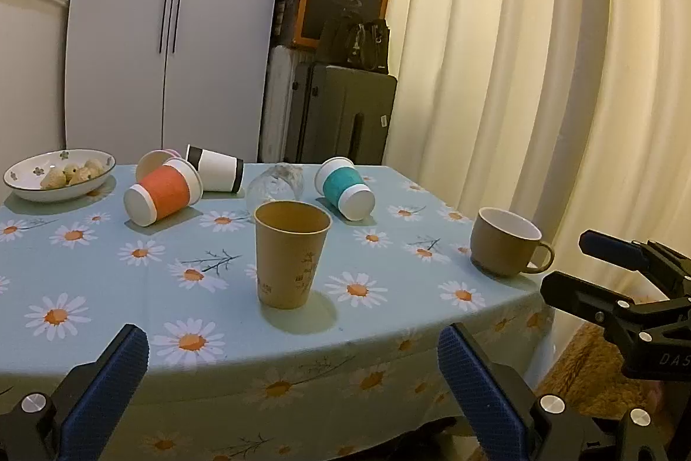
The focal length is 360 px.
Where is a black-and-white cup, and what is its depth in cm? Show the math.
Pixel: (216, 168)
Edges: (208, 192), (216, 152)
Size in the image = √((216 - 208)² + (192 - 152)²) = 41 px
Actual size ≈ 6.3 cm
Depth = focal length · actual size / size in the image = 360 · 6.3 / 41 = 55.3 cm
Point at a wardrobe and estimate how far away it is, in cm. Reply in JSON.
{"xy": [177, 11], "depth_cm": 142.0}
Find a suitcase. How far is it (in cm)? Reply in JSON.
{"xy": [341, 117], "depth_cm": 140.3}
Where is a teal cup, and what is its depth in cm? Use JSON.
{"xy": [344, 188], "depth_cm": 53.2}
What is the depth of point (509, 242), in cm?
40.8
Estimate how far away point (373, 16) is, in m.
1.45
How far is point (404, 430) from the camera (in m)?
0.45
